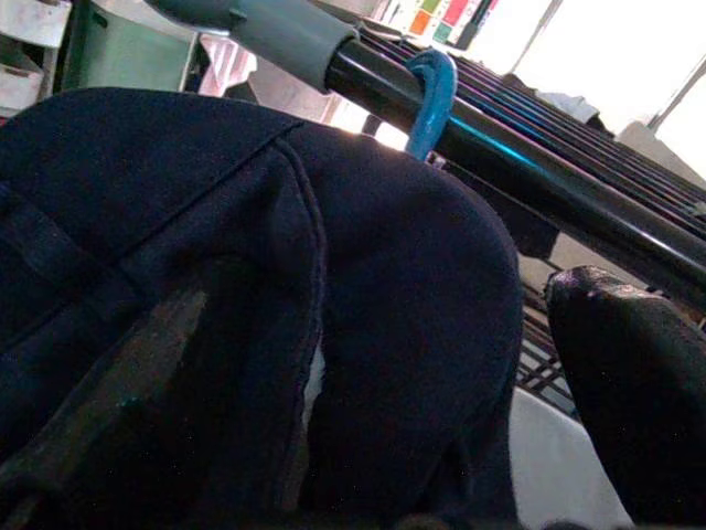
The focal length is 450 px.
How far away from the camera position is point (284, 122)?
92 millimetres

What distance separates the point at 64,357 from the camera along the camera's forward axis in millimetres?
93

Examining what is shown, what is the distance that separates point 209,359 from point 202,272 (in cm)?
1.9

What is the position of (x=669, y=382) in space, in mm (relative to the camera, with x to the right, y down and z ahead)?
(44, 17, 63)

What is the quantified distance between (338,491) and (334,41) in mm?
138

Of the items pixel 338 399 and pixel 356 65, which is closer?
pixel 338 399

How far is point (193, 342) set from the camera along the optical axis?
6.7 centimetres

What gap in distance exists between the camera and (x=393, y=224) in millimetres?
89

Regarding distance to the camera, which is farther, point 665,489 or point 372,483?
point 372,483

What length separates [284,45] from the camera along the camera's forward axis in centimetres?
15.8

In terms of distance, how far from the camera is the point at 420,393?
0.274 feet

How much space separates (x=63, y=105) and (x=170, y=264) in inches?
1.70

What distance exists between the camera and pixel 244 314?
85 mm

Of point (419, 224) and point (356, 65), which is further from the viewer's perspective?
point (356, 65)

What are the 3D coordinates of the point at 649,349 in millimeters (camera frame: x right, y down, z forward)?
(44, 13, 67)

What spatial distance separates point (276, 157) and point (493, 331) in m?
0.054

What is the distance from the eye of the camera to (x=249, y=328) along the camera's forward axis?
0.087m
